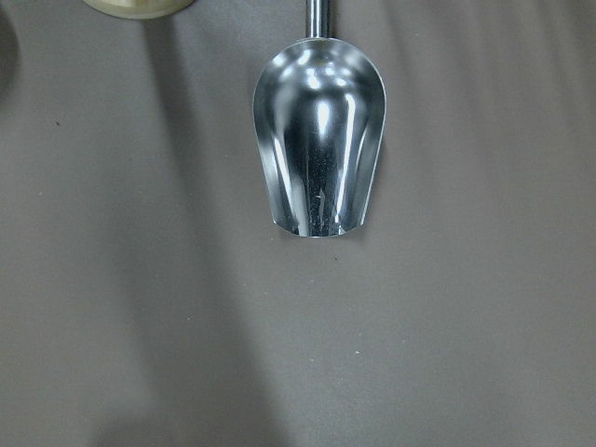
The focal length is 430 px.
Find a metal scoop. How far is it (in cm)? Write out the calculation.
Pixel: (318, 140)
Edge pixels: (254, 118), (385, 118)
Size in pixels = 385 - 254 = 131 px
Real size: about 9.5 cm
Depth = focal length * real size / size in pixels = 430 * 9.5 / 131 = 31.2 cm
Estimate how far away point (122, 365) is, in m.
0.355
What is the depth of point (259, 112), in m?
0.317
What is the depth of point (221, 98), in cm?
34.9
